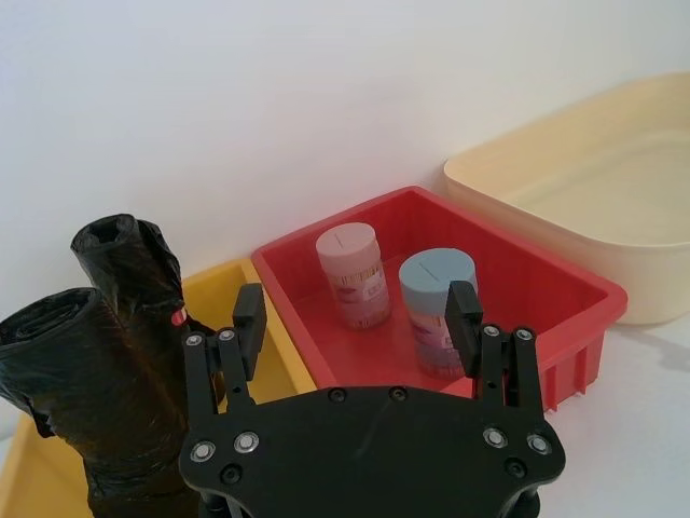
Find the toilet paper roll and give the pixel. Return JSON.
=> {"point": null}
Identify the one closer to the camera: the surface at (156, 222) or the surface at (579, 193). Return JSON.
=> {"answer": "surface at (156, 222)"}
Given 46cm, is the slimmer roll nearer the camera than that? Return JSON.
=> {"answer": true}
